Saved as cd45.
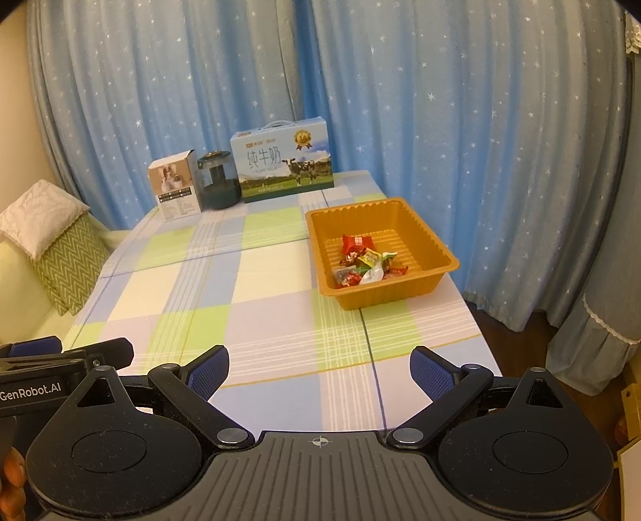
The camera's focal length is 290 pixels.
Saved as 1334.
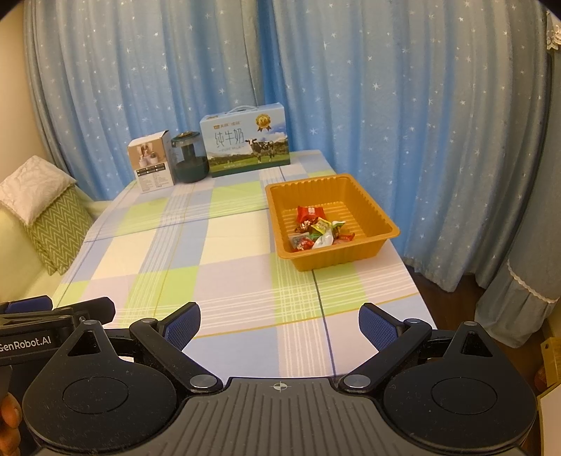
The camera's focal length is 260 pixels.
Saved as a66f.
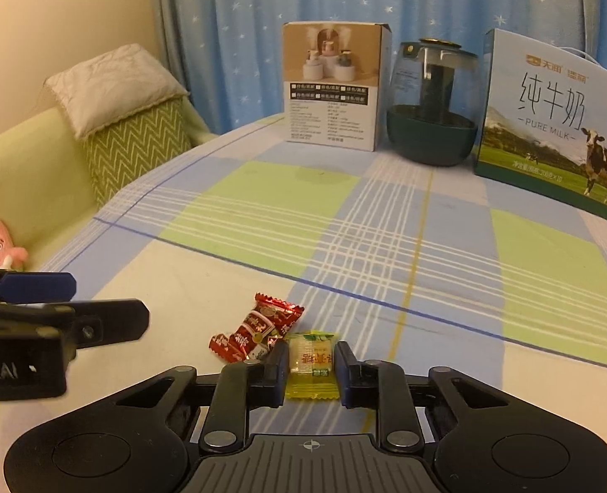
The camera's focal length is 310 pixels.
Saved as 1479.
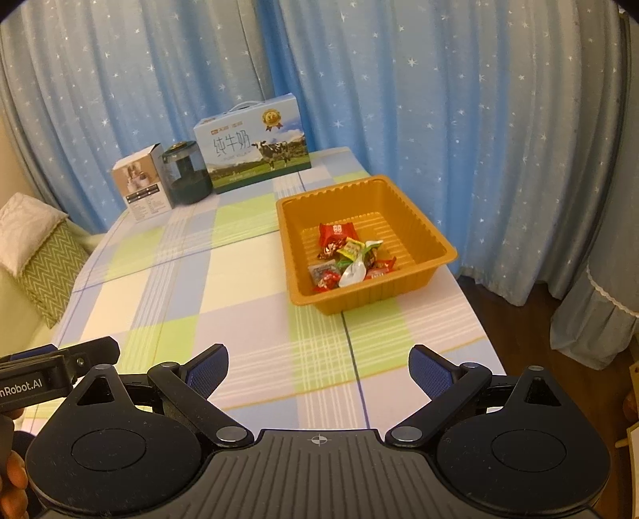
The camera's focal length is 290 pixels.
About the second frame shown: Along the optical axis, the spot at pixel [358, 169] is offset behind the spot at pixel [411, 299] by 654 mm.
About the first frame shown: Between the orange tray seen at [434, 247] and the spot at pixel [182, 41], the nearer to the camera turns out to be the orange tray seen at [434, 247].
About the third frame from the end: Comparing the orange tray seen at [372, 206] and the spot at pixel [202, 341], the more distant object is the orange tray seen at [372, 206].
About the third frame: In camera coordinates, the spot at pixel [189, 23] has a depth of 956 mm.
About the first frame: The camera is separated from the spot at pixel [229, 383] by 384 mm.
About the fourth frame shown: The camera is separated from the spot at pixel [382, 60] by 695 mm.
